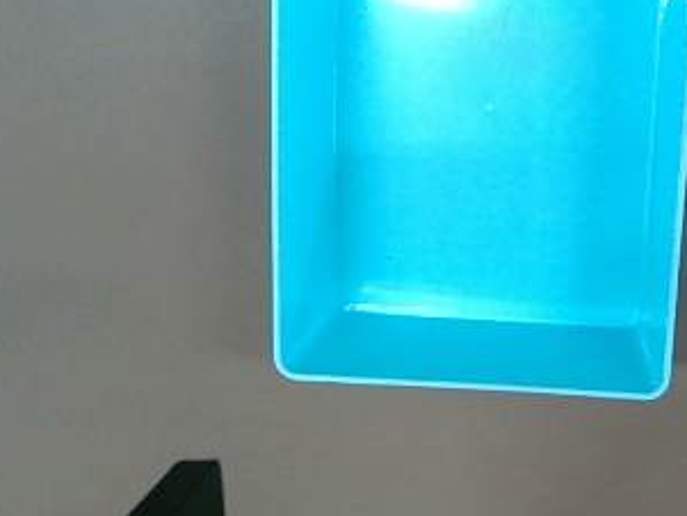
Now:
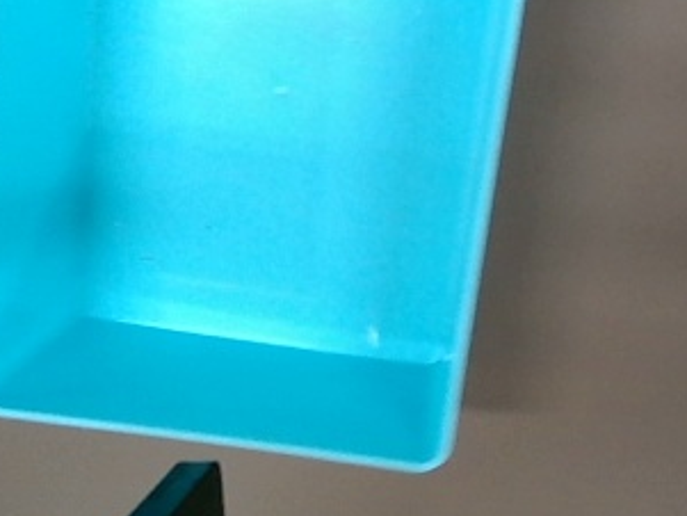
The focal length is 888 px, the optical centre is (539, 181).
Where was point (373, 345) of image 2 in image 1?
[583, 315]
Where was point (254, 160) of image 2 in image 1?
[472, 168]
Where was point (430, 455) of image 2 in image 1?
[654, 387]
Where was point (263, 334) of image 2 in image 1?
[489, 314]
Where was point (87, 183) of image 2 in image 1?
[340, 201]
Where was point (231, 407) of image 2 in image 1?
[482, 366]
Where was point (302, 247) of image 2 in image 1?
[516, 237]
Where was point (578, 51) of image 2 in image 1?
out of view
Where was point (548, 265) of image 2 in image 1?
out of view
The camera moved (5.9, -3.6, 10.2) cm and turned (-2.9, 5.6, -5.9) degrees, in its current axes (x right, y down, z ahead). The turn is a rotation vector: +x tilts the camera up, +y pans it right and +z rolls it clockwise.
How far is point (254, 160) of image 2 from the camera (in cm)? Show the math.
In image 1: (472, 168)
Lens distortion: small
With the camera's turn undone = (472, 168) rotated by (2.9, -5.6, 5.9) degrees = (388, 111)
Disparity in x = 388 - 254 = 134 px
Pixels from centre = 388 - 539 = -151 px
Depth = (focal length · move right - pixels from centre · move ahead) / disparity = (888 · 5.9 - (-151) · 10.2) / 134 = (5239.2 - (-1540.2)) / 134 = 6779.4 / 134 = 50.6 cm
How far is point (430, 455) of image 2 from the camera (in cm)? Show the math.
In image 1: (654, 387)
Lens distortion: small
With the camera's turn undone = (654, 387) rotated by (2.9, -5.6, 5.9) degrees = (547, 345)
Disparity in x = 547 - 430 = 117 px
Pixels from centre = 547 - 539 = 8 px
Depth = (focal length · move right - pixels from centre · move ahead) / disparity = (888 · 5.9 - 8 · 10.2) / 117 = (5239.2 - 81.6) / 117 = 5157.6 / 117 = 44.1 cm
